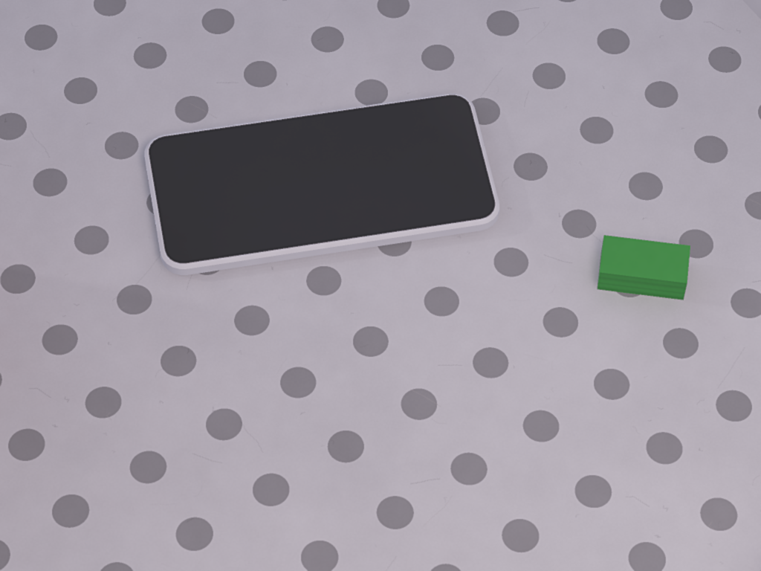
Question: Estimate the real-world distance between the phone at x=319, y=184 and the block at x=643, y=267.
Answer: approx 15.4 centimetres

Question: How far back from the lens is the block?
Answer: It's about 107.9 centimetres away.

Question: What's the actual width across the block?
Answer: The block: about 2.5 centimetres.

